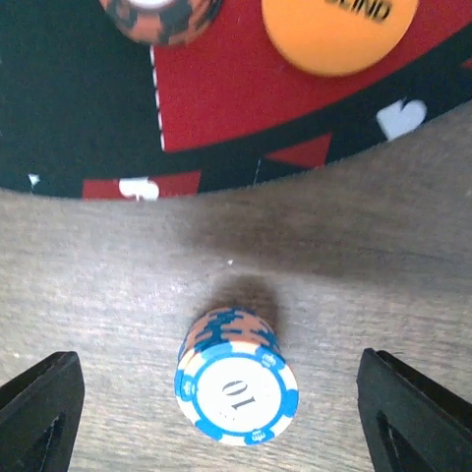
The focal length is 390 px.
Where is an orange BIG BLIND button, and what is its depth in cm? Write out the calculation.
Position in the image: (327, 36)
Opposite edges: (269, 37), (401, 37)
Size in the image = 401 − 269 = 132 px
Physical size ≈ 4.2 cm
Distance from the camera = focal length × physical size / size in the image = 390 × 4.2 / 132 = 12.4 cm
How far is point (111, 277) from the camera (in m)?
0.158
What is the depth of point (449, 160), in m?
0.133
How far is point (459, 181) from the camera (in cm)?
13.4
